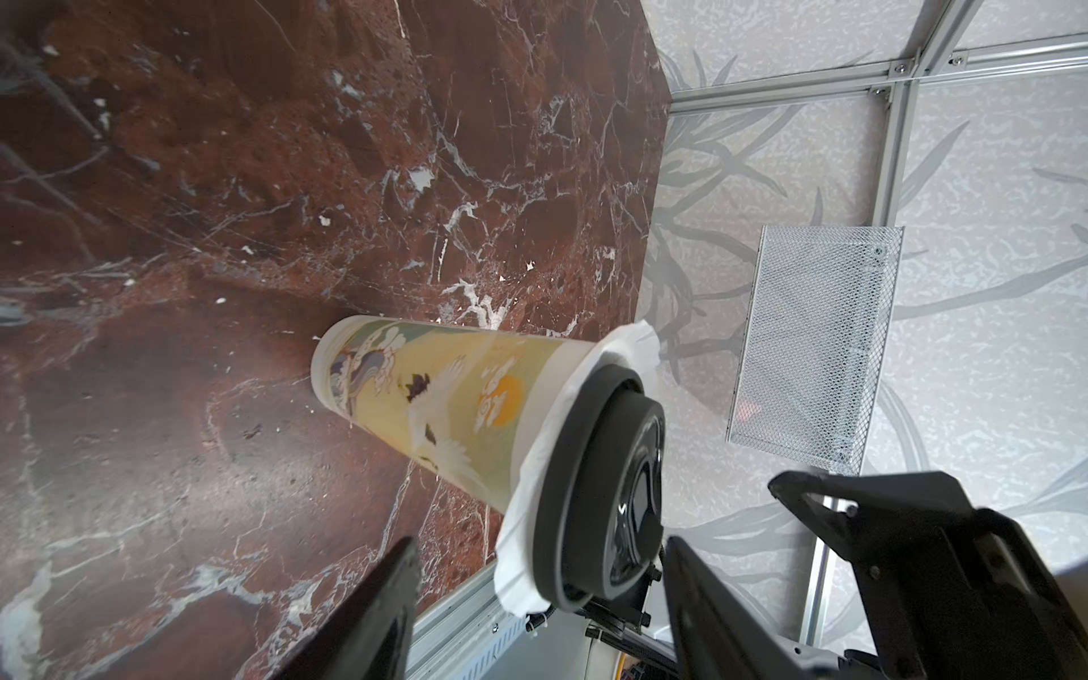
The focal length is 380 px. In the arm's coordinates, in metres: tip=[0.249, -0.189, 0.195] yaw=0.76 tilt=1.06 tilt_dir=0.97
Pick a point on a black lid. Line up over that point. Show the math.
Black lid: pixel (598, 511)
Spot straight below the gripper: (209, 396)
Offset right in the image: about 0.030 m
Offset up in the image: about -0.008 m
Image right, in the arm's axes = (cos(yaw), sin(yaw)) = (cos(0.76), sin(0.76)) = (0.725, 0.689)
Image up, in the arm's axes = (-sin(yaw), cos(yaw)) = (-0.689, 0.725)
Move = offset right * image right + offset up * image up = 0.030 * (0.725, 0.689) + (-0.008) * (-0.689, 0.725) = (0.027, 0.015) m
Goal = tip + move = (0.249, -0.189) + (0.027, 0.015) = (0.276, -0.174) m
Length of the move = sqrt(0.027^2 + 0.015^2) = 0.031 m
Already lined up (within 0.02 m)? 0.031 >= 0.02, so no
